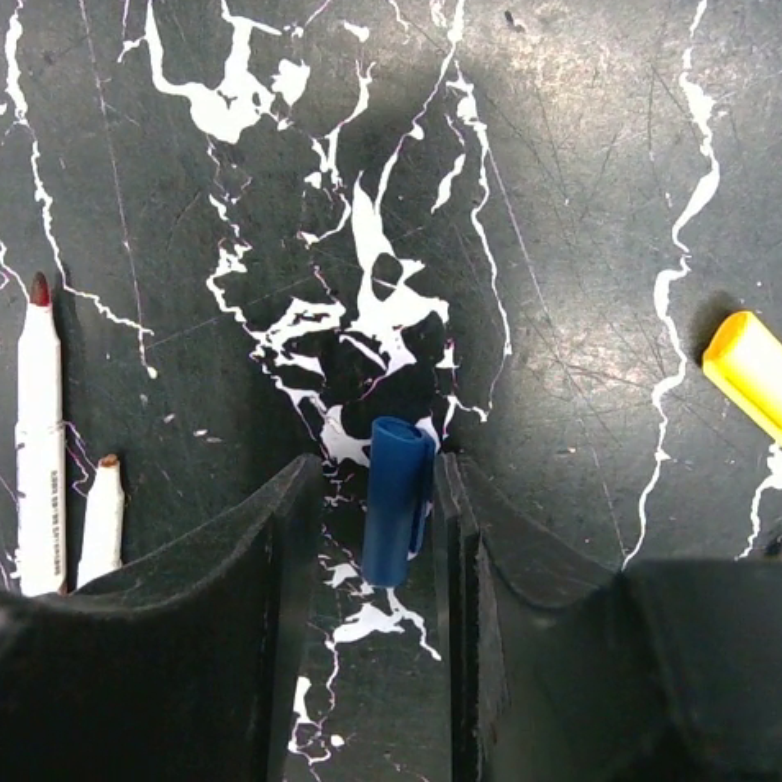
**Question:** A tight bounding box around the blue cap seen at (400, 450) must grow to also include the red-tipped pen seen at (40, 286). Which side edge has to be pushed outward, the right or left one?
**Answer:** left

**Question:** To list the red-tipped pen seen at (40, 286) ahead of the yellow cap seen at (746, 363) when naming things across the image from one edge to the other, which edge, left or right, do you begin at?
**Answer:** left

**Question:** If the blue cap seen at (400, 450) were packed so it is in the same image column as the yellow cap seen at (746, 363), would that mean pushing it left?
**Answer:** no

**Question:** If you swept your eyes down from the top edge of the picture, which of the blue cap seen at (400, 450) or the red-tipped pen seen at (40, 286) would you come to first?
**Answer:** the red-tipped pen

